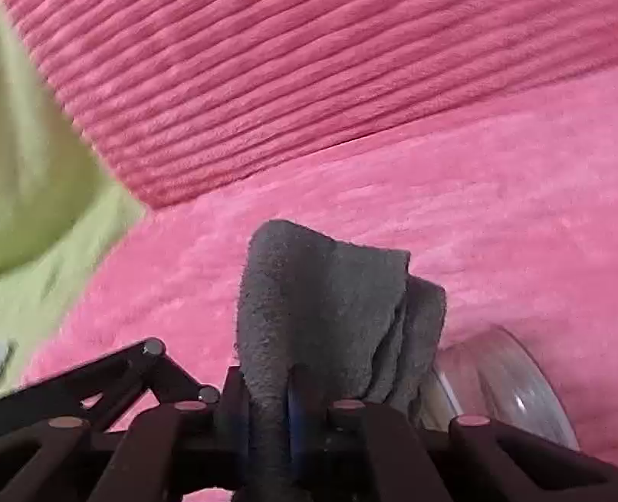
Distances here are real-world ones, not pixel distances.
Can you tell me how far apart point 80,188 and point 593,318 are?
2.013 feet

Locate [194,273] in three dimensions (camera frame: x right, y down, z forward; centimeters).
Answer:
(-9.8, 2.0, 48.0)

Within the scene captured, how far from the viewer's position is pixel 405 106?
0.527 m

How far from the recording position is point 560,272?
0.311 meters

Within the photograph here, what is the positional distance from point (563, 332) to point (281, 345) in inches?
7.62

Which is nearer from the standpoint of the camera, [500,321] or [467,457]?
[467,457]

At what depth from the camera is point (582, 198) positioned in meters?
0.355

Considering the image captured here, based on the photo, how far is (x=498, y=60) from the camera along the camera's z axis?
0.489 m

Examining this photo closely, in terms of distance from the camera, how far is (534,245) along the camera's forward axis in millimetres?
340

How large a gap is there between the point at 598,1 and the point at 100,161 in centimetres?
55.8

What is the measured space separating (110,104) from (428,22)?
1.113ft

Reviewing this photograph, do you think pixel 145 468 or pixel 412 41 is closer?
pixel 145 468

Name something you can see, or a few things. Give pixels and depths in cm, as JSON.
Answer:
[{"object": "grey cloth", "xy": [327, 310], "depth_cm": 16.7}]

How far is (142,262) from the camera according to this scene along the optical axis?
1.798 ft

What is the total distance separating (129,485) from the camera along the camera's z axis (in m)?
0.067

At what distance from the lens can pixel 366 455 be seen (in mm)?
82

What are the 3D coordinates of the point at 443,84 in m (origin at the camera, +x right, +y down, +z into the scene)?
(0.128, -0.156, 0.509)

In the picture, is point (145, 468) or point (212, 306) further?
point (212, 306)
